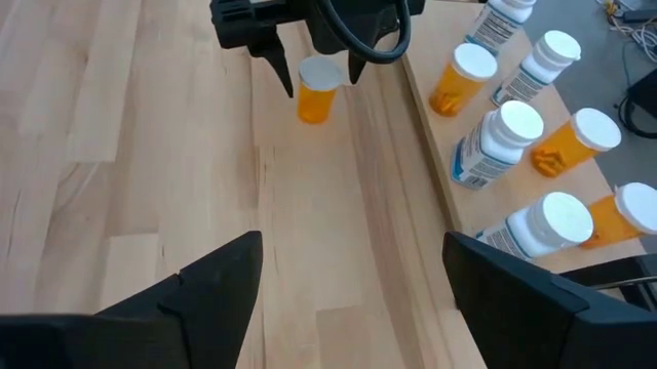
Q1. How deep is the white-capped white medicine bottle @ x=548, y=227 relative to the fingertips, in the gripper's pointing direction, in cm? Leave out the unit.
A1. 11

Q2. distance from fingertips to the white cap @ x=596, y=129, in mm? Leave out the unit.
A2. 320

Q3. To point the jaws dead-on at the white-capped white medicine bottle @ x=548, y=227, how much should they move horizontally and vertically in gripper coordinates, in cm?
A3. right: 15 / down: 5

